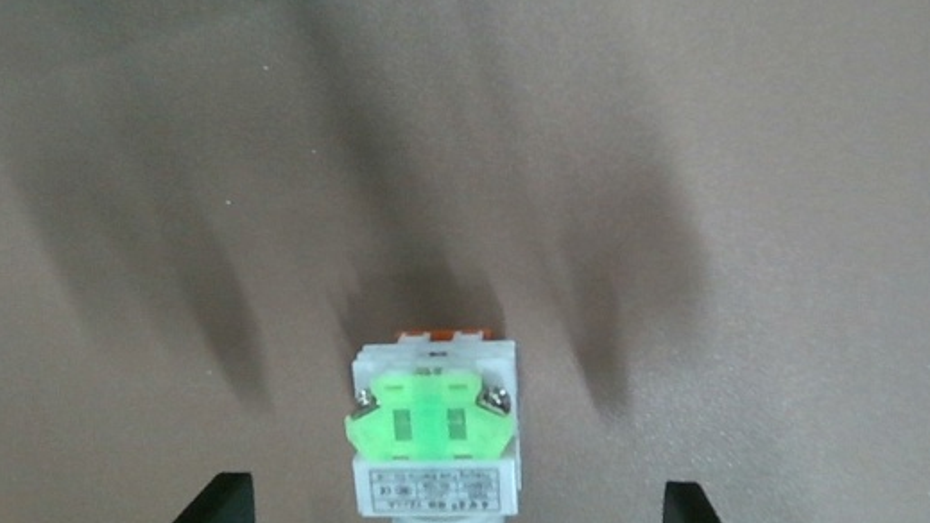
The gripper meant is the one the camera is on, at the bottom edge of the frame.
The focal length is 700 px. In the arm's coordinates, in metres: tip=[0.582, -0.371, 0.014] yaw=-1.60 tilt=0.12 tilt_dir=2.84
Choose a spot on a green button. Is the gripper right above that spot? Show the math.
Green button: pixel (432, 450)
Where the gripper would land: (460, 520)
Gap right in the picture ~ -0.006 m
Gap up in the picture ~ 0.022 m
Picture right, in the arm's axes = (cos(yaw), sin(yaw)) = (cos(-1.60), sin(-1.60)) = (-0.029, -1.000)
Picture up, in the arm's axes = (-sin(yaw), cos(yaw)) = (1.000, -0.029)
Move = gap right * picture right + gap up * picture up = -0.006 * (-0.029, -1.000) + 0.022 * (1.000, -0.029) = (0.022, 0.005) m
Target = tip + move = (0.582, -0.371) + (0.022, 0.005) = (0.604, -0.366) m
Length of the move = sqrt(0.022**2 + 0.005**2) = 0.023 m
Lined up (within 0.02 m)? 0.023 >= 0.02, so no
